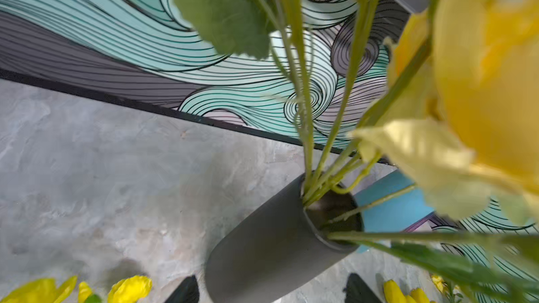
> The black vase — how far ahead of the fingertips along the approach axis? (Unit: inches) Just the number.
2.9
> With a tolerance of 1.8 inches, is the gripper pointed at the black vase? Answer yes or no.
No.
